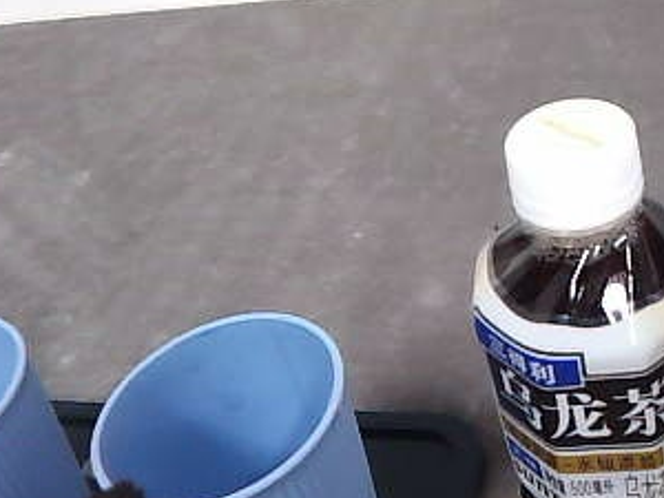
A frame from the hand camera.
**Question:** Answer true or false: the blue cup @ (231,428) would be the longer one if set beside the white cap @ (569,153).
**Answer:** True.

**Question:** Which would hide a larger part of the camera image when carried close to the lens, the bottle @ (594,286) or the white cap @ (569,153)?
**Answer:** The bottle.

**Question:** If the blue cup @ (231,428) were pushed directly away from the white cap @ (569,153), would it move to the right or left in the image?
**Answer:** Left.

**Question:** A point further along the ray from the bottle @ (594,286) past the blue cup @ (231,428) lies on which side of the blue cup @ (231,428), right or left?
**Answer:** Left.

